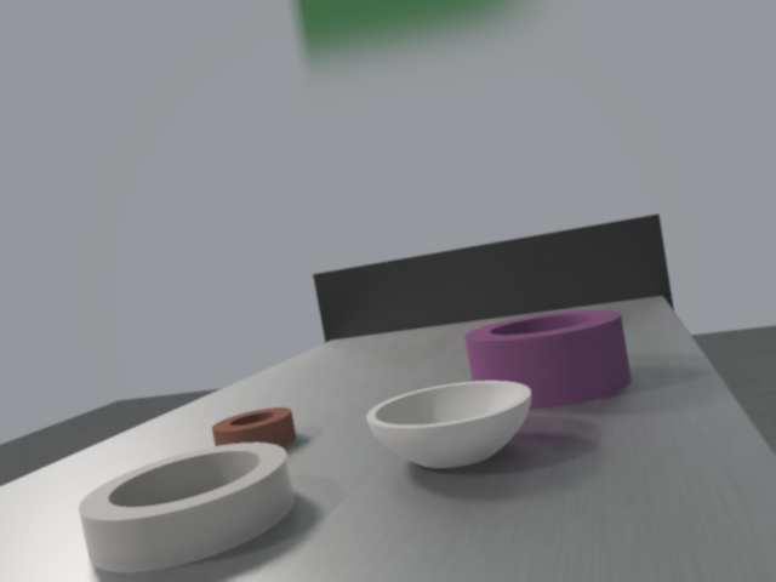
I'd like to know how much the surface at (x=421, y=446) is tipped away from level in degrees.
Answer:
58
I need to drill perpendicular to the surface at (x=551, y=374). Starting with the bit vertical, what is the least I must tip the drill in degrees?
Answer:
90
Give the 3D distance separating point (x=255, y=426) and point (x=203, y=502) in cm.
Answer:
15
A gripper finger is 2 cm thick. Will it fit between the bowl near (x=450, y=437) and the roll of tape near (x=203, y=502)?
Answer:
yep
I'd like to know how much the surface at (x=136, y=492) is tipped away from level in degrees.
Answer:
90
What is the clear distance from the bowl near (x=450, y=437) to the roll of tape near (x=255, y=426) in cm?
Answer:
9
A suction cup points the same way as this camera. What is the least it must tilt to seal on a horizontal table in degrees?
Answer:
87
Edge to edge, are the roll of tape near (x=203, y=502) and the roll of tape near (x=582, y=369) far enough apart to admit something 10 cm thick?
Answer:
yep
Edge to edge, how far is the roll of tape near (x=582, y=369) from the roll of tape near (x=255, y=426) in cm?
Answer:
14
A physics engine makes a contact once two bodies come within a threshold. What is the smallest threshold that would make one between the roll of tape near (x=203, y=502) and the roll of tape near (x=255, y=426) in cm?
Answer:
5
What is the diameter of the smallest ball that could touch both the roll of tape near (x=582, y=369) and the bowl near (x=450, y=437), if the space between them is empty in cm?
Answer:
4
